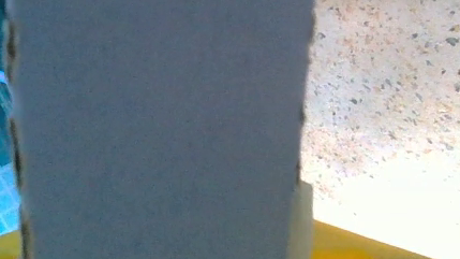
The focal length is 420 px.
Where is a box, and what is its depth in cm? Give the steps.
Location: (162, 56)
Opposite edges: (8, 66), (307, 66)
Span in pixels = 307 - 8 = 299 px
Physical span: about 3.3 cm
Distance = focal length * physical span / span in pixels = 420 * 3.3 / 299 = 4.6 cm
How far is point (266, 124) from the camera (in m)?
0.049
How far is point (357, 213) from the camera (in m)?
0.257
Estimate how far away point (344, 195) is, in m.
0.261
